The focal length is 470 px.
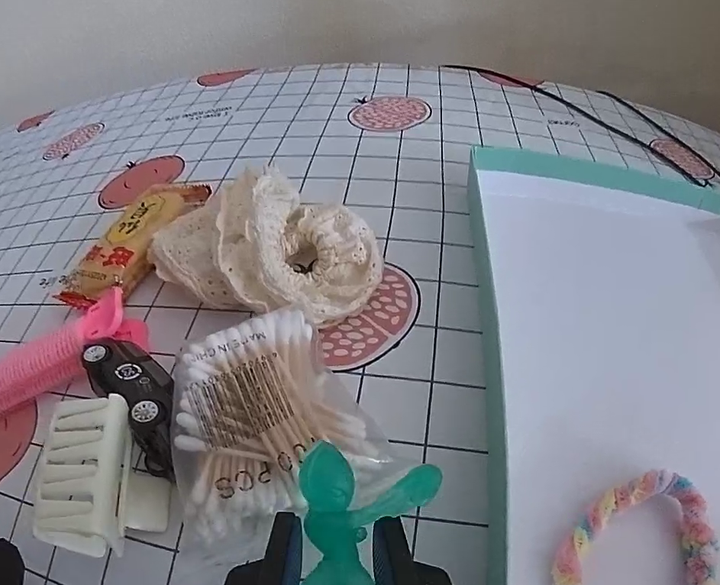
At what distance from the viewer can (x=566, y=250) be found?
23.0 cm

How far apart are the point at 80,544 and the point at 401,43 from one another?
17.85 inches

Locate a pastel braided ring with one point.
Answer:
[637, 553]

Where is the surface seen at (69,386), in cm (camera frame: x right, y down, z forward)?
(-14.0, 4.0, 19.0)

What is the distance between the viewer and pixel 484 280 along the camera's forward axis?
0.205 m

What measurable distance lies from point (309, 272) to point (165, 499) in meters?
0.115

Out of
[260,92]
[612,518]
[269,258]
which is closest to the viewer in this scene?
[612,518]

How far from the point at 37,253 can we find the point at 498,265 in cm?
27.8

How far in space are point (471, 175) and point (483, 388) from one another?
13.1cm

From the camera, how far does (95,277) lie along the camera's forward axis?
0.215 m

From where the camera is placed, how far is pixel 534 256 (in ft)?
0.744

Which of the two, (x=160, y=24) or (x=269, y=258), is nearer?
(x=269, y=258)

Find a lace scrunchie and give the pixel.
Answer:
(293, 247)

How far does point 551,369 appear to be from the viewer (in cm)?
18.4

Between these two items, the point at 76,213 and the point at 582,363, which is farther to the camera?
the point at 76,213

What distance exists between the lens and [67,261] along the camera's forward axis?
0.244m

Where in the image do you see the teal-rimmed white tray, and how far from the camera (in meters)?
[490,295], 0.193 meters

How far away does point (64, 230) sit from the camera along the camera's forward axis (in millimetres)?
264

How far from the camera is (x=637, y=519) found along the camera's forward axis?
0.140 meters

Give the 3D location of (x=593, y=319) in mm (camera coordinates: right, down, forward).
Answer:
(110, 8, 201)
